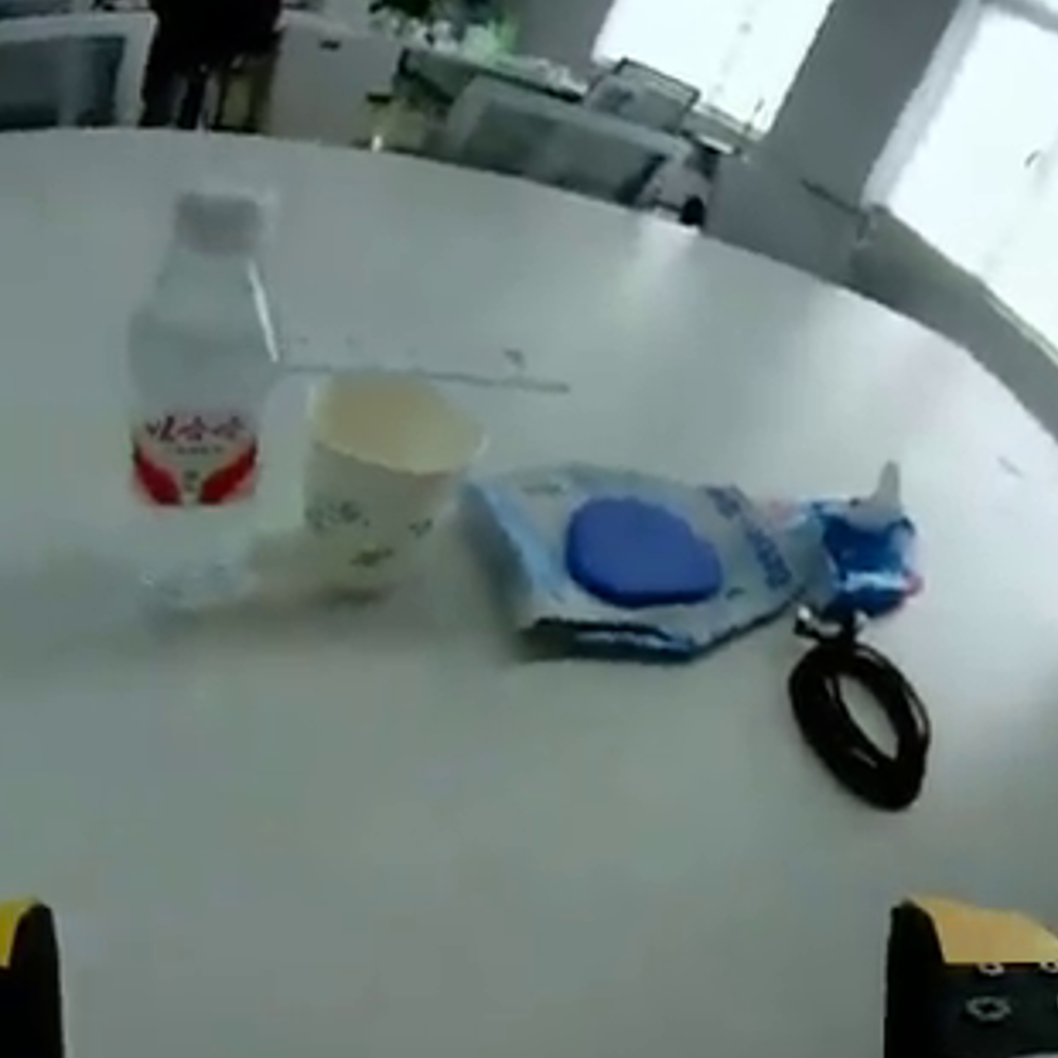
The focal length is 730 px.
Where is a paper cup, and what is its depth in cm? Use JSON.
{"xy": [390, 441], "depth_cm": 30.3}
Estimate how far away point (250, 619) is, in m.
0.304
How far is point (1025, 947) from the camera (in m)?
0.076
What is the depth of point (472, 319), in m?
0.528
